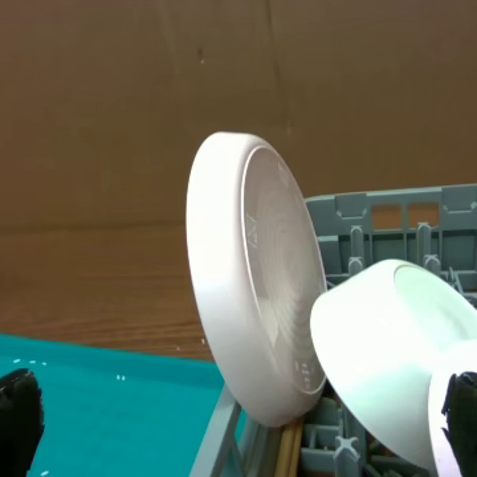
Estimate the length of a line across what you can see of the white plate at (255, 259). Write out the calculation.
True size ~ 16.3 cm
Edges: (230, 133), (285, 423)
Apparent size = sqrt((285 - 230)**2 + (423 - 133)**2) = 295 px
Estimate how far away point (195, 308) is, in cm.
47.1
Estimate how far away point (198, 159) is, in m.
0.224
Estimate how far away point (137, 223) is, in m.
0.735
